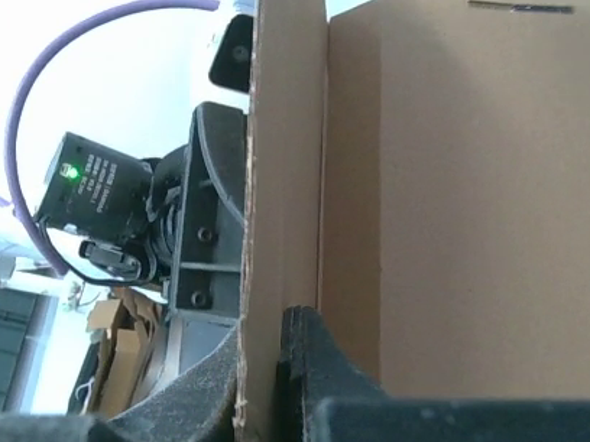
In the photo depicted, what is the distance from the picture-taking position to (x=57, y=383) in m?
2.302

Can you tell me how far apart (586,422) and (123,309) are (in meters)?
1.063

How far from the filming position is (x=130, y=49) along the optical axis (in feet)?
2.599

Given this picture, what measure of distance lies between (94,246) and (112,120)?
0.502 meters

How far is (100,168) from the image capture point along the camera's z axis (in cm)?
31.8

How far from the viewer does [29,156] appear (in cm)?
86.7

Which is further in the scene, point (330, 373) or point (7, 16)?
point (7, 16)

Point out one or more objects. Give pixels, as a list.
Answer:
- thin upright panel (282,117)

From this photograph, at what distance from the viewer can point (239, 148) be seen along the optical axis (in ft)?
0.860

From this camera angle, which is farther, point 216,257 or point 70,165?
point 70,165

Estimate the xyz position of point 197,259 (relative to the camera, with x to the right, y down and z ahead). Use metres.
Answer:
(-0.044, 0.018, 0.261)

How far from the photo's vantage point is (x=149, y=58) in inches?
31.56

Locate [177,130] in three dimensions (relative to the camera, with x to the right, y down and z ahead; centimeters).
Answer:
(-17.7, -13.5, 87.2)

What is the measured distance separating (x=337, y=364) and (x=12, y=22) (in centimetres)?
80.4

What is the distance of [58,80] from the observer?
2.639 ft

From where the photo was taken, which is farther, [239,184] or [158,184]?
[158,184]

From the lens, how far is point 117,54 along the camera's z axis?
31.20 inches

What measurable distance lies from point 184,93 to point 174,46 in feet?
0.223
